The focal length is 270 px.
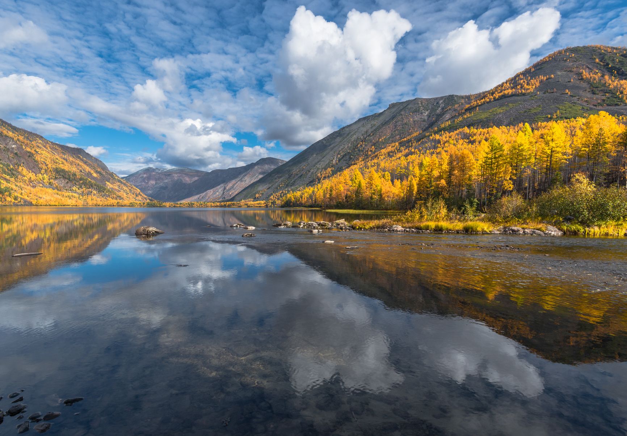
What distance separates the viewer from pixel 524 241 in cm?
3988

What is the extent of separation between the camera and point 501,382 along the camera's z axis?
913 centimetres

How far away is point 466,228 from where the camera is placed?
2014 inches

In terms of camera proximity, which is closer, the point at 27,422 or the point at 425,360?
the point at 27,422

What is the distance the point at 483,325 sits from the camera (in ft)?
44.2

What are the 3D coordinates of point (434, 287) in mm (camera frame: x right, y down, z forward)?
(8833, 5057, 19422)

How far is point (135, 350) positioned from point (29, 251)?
35806 millimetres

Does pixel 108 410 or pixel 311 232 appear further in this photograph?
pixel 311 232

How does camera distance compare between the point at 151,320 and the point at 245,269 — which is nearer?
the point at 151,320

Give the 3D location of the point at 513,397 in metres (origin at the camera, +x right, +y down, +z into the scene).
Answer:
(6.23, 5.60, 8.30)

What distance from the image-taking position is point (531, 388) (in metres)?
8.78

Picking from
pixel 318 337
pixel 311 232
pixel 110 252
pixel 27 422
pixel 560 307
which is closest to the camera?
pixel 27 422

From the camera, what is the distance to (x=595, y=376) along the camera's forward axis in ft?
30.3

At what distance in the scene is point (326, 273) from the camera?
24000 mm

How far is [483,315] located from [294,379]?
37.3 feet

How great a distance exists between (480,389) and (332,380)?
4857 millimetres

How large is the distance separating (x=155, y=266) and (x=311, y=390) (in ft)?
77.5

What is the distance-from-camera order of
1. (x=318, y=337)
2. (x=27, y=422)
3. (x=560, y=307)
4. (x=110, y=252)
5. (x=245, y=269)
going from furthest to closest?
(x=110, y=252) → (x=245, y=269) → (x=560, y=307) → (x=318, y=337) → (x=27, y=422)

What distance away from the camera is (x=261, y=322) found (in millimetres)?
14008

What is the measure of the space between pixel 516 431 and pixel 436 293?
1161 centimetres

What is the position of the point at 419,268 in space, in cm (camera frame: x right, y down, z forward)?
(1000, 474, 2516)

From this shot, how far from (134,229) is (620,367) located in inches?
3113

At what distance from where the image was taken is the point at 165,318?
1455 cm
